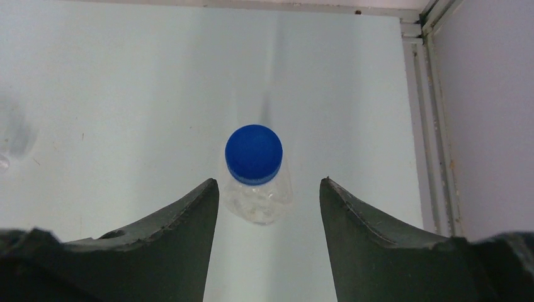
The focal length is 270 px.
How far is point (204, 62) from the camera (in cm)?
42.1
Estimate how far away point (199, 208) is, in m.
0.11
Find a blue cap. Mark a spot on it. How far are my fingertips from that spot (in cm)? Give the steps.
Where the fingertips would meet: at (268, 184), depth ≈ 14.9 cm
Blue cap: at (252, 151), depth ≈ 13.8 cm
Forward = object depth - fingertip depth = 13.8 - 14.9 = -1.1 cm
Right of the fingertips ≈ -0.8 cm
Down from the fingertips ≈ -1.8 cm
Straight-line distance = √(forward² + right² + down²) = √((-1.1)² + (-0.8)² + (-1.8)²) = 2.3 cm
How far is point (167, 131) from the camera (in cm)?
38.5
